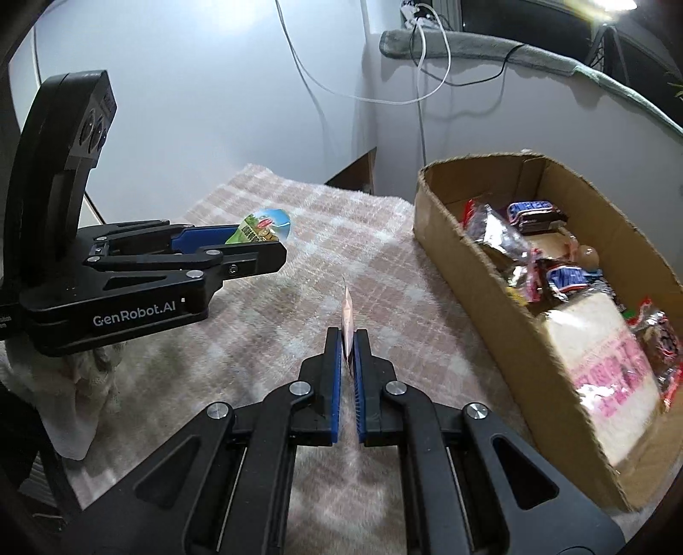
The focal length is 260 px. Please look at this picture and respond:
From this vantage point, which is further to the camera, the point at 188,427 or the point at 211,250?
the point at 211,250

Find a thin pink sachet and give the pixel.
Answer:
(347,318)

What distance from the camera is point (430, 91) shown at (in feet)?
1.520

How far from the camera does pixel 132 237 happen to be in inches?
4.75

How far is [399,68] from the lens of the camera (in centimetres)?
46.0

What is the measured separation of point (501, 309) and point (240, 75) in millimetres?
416

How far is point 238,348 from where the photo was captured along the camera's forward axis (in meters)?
0.167

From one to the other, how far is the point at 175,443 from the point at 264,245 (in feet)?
0.360

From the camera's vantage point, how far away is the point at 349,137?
0.555m

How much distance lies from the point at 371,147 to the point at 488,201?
1.654 ft

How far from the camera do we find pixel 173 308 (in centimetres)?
7.9

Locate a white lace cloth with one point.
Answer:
[72, 397]

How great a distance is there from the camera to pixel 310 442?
0.208ft

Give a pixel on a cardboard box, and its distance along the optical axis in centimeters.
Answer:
[482,281], 11.9 centimeters

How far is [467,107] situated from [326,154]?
329mm

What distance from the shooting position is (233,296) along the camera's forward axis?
0.656 ft

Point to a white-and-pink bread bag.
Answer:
(598, 363)

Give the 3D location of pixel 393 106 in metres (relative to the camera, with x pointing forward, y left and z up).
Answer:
(0.547, -0.123, 0.397)

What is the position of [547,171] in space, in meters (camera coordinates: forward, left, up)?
(0.192, -0.206, 0.099)

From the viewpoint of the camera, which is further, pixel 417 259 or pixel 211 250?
pixel 417 259

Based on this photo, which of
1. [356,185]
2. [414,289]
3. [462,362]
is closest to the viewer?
[462,362]
